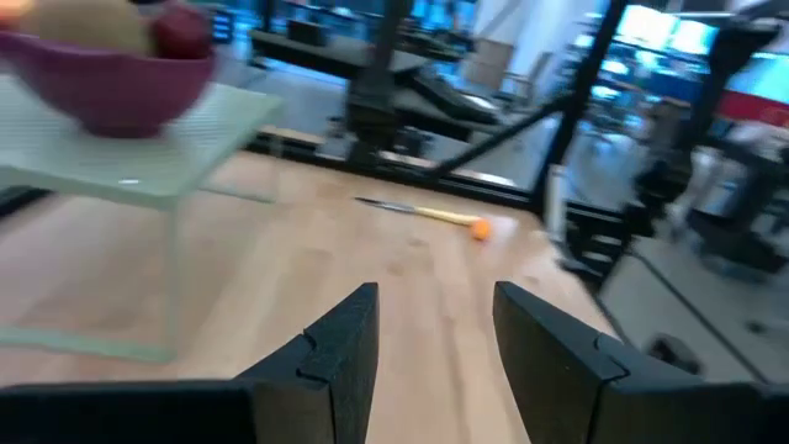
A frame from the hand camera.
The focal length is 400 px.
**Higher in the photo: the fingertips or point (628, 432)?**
The fingertips.

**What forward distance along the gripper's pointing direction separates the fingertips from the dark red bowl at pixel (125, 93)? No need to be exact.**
19 cm.

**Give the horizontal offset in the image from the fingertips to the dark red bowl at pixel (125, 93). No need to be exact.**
Left: 20 cm.

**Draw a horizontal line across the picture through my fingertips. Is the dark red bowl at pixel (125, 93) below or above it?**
Above.

